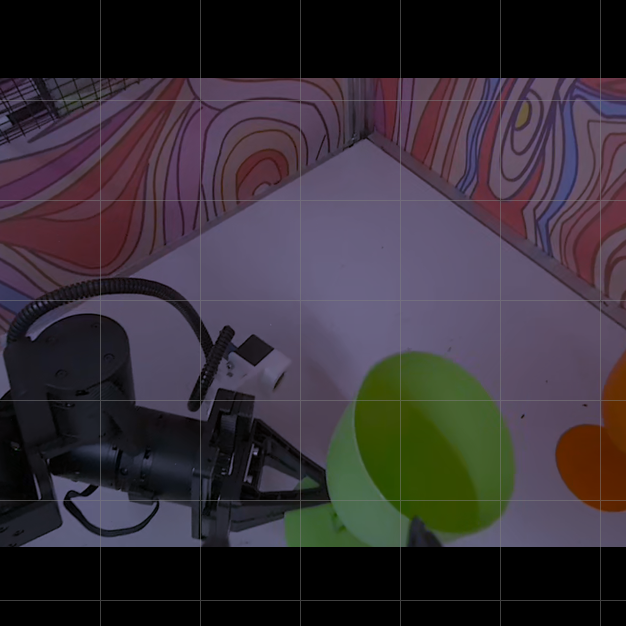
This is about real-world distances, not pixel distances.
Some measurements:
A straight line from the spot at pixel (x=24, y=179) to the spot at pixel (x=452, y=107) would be 538 mm long.
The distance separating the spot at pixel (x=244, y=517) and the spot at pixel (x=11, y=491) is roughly 147 mm.
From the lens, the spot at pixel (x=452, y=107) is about 644 mm away.
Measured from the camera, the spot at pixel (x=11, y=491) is 308 mm away.
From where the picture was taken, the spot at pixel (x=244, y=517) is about 353 mm away.
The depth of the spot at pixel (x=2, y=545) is 316 mm.
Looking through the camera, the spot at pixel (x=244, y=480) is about 350 mm away.
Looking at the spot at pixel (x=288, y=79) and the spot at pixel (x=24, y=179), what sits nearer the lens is the spot at pixel (x=24, y=179).
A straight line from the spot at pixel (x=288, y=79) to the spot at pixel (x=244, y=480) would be 538 mm long.
